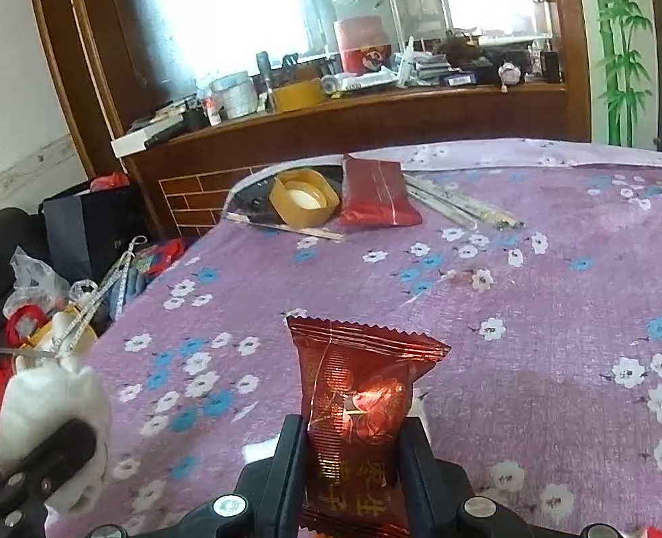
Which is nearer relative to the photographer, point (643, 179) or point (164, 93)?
point (643, 179)

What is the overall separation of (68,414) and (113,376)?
0.607ft

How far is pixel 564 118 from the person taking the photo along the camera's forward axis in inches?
25.76

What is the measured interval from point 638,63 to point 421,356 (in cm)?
96.2

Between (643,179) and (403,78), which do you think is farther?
(403,78)

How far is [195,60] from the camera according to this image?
111.4cm

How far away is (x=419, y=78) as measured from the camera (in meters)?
0.753

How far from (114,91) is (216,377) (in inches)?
46.55

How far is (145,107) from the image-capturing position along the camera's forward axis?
1187mm

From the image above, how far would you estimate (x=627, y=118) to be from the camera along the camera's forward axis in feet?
2.339

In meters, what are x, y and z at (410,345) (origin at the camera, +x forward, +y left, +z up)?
(0.114, -0.023, -0.022)

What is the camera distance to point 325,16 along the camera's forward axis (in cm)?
87.2

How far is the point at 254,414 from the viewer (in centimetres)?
24.6

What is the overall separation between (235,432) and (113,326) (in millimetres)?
222

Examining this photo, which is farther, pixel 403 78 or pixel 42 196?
pixel 42 196

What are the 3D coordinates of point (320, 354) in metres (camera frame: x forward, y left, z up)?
(0.117, 0.003, -0.025)

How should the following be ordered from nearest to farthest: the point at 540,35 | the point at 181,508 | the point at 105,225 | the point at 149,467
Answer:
the point at 181,508
the point at 149,467
the point at 540,35
the point at 105,225

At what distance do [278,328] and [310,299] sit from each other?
1.61 inches

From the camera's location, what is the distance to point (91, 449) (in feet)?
0.485

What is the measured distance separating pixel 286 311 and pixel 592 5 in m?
0.893

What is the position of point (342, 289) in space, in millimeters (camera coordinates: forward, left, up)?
(349, -9, -17)

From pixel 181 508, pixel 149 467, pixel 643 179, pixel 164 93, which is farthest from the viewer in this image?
pixel 164 93

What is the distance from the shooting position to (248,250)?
1.500 ft
